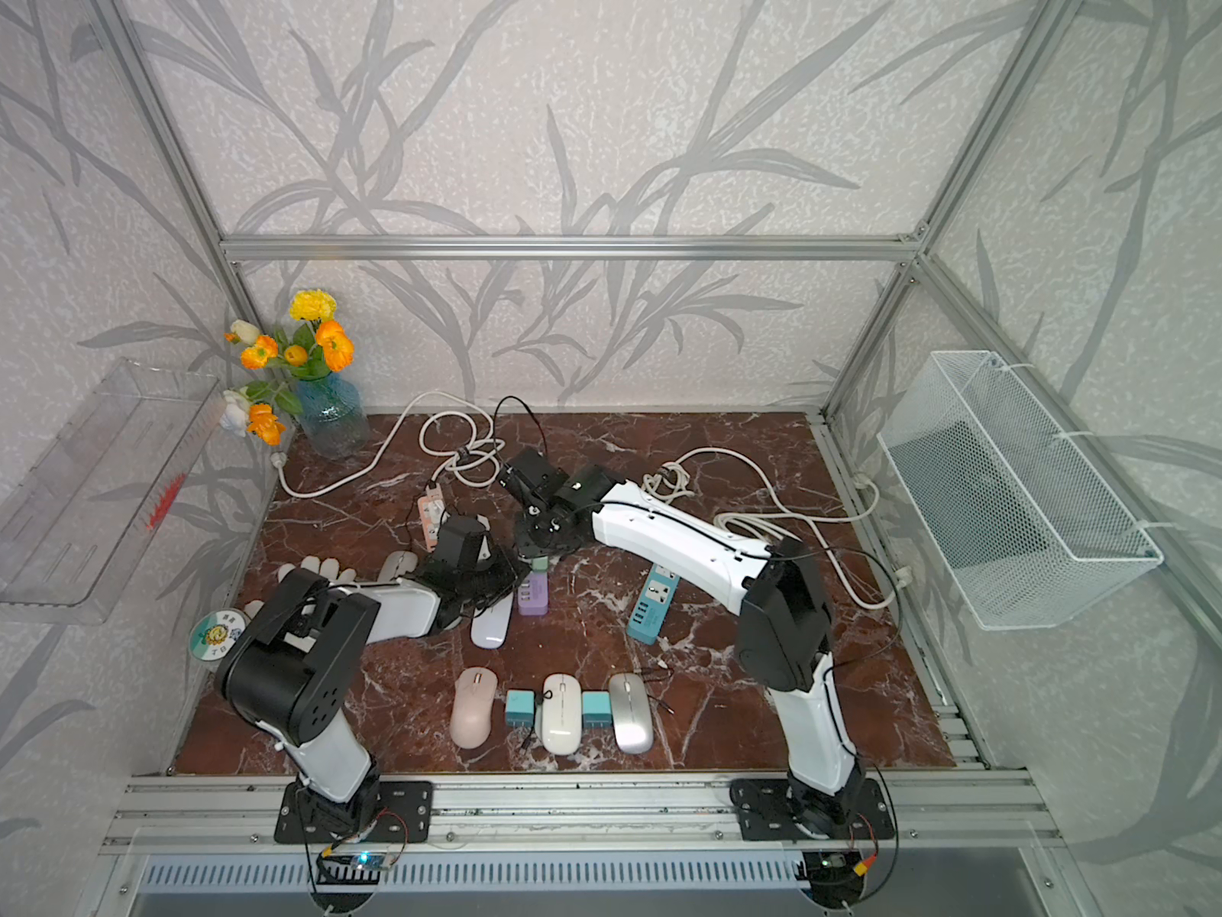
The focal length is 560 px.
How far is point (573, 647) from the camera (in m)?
0.90
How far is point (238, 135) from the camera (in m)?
0.84
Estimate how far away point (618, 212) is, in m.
0.94
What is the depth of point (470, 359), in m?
1.17
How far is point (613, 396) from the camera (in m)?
1.26
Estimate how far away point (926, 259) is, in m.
0.95
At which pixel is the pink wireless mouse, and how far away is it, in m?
(475, 688), 0.828 m
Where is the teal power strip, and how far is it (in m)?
(646, 623), 0.895 m
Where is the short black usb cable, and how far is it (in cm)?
(650, 671), 87.4 cm
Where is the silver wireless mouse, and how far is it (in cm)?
(630, 699), 82.7 cm
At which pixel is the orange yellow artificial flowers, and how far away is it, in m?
(316, 345), 0.807 m
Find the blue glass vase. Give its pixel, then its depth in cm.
(335, 425), 108.5 cm
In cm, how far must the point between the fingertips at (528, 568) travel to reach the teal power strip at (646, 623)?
21.0
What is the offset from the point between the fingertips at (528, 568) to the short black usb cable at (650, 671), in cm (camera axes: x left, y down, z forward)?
-19.0, 14.5, -7.3
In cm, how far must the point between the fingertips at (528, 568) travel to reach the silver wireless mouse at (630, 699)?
25.7
